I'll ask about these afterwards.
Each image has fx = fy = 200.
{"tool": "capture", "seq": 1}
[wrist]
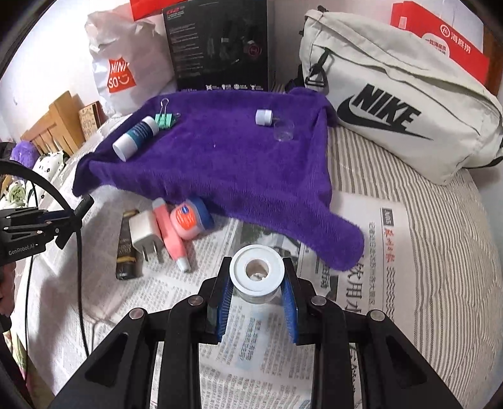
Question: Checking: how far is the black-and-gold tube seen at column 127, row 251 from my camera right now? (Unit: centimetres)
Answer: 15.8 cm.

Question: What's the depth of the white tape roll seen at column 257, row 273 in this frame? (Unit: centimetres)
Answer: 10.4 cm.

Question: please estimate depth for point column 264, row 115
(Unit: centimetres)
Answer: 25.6 cm.

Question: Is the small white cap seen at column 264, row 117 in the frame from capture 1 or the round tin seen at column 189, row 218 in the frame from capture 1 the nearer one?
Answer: The round tin.

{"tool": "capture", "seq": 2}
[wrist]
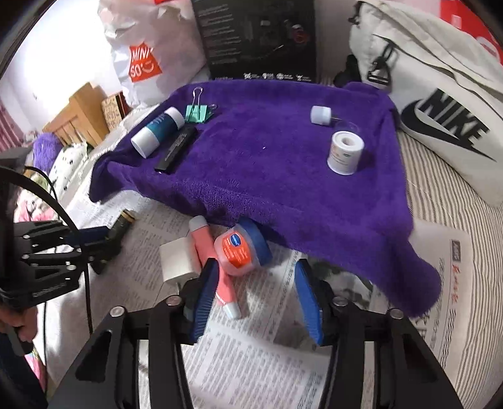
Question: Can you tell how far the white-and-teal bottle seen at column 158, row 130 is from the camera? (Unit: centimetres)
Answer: 22.6 cm.

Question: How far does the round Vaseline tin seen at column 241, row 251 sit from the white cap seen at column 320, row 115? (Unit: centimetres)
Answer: 17.6 cm.

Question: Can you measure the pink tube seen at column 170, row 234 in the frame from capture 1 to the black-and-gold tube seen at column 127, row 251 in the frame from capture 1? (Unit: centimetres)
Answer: 5.0 cm.

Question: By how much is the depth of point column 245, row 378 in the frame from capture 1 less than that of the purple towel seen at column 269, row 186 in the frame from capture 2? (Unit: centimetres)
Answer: 7.7 cm.

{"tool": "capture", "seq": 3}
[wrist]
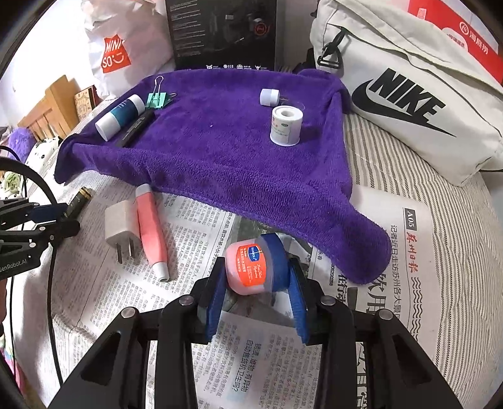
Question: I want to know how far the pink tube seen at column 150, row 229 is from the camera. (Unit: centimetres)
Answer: 12.9 cm.

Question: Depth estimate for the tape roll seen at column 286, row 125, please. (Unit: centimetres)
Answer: 16.5 cm.

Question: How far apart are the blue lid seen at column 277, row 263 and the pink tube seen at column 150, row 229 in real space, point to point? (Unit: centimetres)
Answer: 9.2 cm.

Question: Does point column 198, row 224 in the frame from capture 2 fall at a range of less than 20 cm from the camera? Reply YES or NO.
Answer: YES.

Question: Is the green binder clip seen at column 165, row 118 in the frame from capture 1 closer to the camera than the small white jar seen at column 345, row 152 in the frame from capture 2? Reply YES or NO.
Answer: NO.

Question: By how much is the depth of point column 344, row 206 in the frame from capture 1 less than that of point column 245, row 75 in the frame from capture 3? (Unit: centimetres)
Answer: 6.2 cm.

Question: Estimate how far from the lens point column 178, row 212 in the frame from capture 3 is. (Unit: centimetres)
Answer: 15.1 cm.

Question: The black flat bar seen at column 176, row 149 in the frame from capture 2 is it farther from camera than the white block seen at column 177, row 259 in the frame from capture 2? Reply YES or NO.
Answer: YES.

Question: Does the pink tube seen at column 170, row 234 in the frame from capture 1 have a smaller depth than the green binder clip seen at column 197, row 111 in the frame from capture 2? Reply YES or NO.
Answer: YES.

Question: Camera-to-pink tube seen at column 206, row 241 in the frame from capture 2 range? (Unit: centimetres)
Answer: 14.5 cm.

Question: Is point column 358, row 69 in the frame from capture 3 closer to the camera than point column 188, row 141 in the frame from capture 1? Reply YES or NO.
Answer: YES.

